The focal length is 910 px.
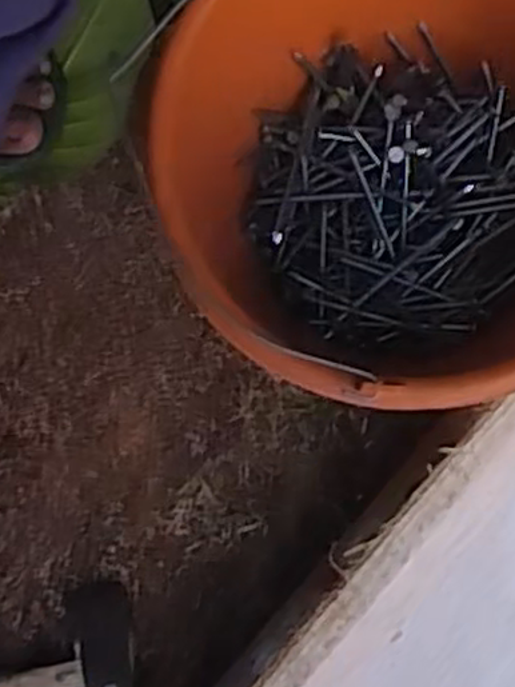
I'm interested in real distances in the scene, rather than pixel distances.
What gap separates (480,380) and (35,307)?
332mm

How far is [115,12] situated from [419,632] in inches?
17.66

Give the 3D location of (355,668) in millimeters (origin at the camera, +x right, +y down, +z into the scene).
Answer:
(61, 201, 546)

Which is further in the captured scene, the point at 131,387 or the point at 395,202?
the point at 131,387

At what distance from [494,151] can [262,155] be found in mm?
134

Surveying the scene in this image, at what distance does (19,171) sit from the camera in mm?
628

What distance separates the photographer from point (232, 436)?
0.59 metres

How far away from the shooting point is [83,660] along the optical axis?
578 mm

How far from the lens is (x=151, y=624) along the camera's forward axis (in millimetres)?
591

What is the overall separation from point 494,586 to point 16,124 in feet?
1.38

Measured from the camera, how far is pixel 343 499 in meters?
0.57

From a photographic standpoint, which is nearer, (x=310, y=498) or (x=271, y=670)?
(x=271, y=670)

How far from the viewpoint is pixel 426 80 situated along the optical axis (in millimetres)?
542

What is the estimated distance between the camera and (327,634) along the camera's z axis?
49.6cm

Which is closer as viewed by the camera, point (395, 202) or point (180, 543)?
point (395, 202)

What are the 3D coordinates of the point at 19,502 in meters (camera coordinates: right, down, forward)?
(-0.158, 0.107, 0.606)

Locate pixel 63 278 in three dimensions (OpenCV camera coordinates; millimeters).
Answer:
(-130, -42, 624)

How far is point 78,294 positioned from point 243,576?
0.22 metres

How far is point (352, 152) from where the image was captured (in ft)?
1.76

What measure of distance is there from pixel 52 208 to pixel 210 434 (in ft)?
0.61

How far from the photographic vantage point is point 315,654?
49.8cm
